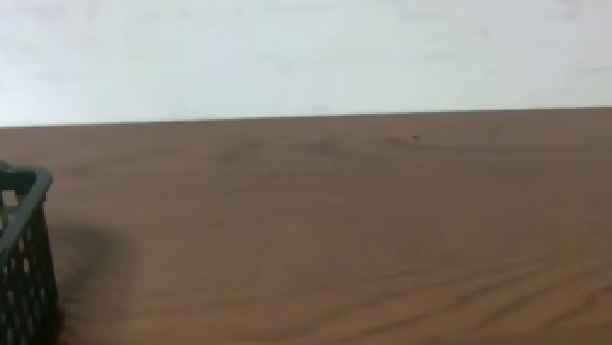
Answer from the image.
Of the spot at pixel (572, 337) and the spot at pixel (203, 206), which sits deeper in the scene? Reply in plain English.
Probably the spot at pixel (203, 206).
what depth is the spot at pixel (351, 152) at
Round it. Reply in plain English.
Estimated at 55 centimetres.
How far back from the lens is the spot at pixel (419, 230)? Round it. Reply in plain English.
42 centimetres.
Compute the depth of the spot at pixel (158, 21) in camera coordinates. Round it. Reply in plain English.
Depth: 56 centimetres.
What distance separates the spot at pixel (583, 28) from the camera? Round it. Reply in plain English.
That's 62 centimetres.
